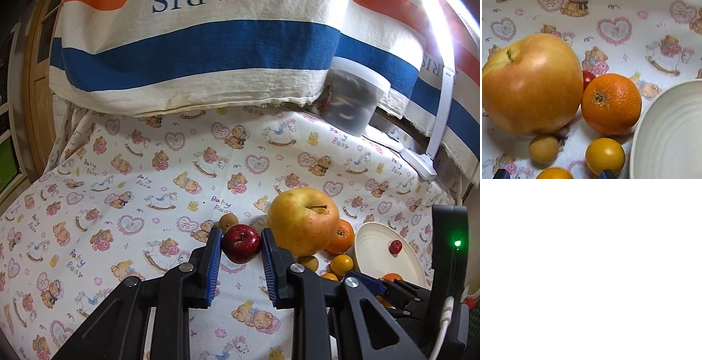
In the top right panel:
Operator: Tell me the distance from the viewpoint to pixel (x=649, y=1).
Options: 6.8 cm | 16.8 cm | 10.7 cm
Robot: 16.8 cm
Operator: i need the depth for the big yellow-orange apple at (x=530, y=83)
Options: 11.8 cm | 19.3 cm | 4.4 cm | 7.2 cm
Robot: 11.8 cm
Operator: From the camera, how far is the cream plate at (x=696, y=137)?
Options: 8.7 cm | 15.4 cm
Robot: 15.4 cm
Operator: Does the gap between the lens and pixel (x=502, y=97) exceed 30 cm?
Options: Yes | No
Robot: No
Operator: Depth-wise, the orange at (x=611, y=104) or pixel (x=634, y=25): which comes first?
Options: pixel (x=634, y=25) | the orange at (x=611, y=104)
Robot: the orange at (x=611, y=104)
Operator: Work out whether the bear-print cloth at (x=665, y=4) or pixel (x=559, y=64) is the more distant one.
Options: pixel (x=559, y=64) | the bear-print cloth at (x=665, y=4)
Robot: the bear-print cloth at (x=665, y=4)
